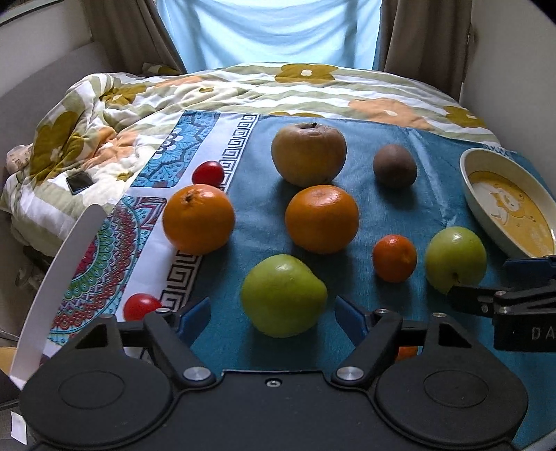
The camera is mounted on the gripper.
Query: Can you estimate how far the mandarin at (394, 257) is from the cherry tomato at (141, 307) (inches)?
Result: 7.2
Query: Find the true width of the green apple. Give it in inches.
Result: 2.0
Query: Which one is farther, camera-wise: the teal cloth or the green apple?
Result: teal cloth
